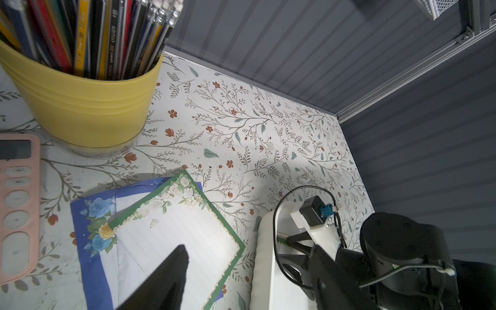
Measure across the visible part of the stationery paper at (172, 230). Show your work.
Physical span ≈ 16.9 cm
Edge pixels: (145, 196), (219, 290)
Span in pixels = √((219 - 145)² + (290 - 196)²) = 120 px
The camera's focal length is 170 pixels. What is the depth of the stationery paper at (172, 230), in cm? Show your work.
Distance from the camera = focal length × physical span / span in pixels = 170 × 16.9 / 120 = 23.9 cm
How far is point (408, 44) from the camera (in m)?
0.541
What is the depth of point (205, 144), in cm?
34.2
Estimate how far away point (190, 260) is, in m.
0.255
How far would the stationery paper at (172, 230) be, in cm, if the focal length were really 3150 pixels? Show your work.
Distance from the camera = focal length × physical span / span in pixels = 3150 × 16.9 / 120 = 443.6 cm
